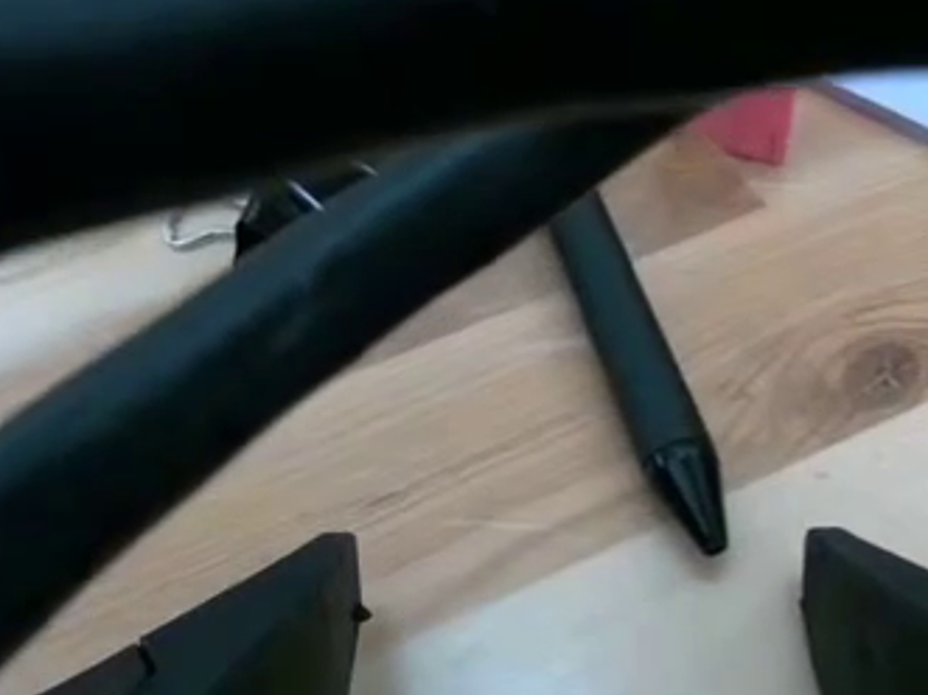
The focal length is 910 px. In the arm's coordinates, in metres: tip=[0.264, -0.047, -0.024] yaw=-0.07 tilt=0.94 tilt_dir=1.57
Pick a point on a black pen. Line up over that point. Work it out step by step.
Black pen: pixel (637, 385)
Spot straight below the gripper: (586, 580)
Offset right in the picture ≈ 0.007 m
Offset up in the picture ≈ 0.023 m
Picture right, in the arm's axes = (cos(yaw), sin(yaw)) = (cos(-0.07), sin(-0.07)) = (0.998, -0.070)
Picture up, in the arm's axes = (-sin(yaw), cos(yaw)) = (0.070, 0.998)
Move = offset right × picture right + offset up × picture up = 0.007 × (0.998, -0.070) + 0.023 × (0.070, 0.998) = (0.009, 0.022) m
Target = tip + move = (0.264, -0.047) + (0.009, 0.022) = (0.273, -0.025) m
Distance to move = √(0.009² + 0.022²) = 0.024 m
Lined up before moving (within 0.02 m)? 0.024 ≥ 0.02, so no
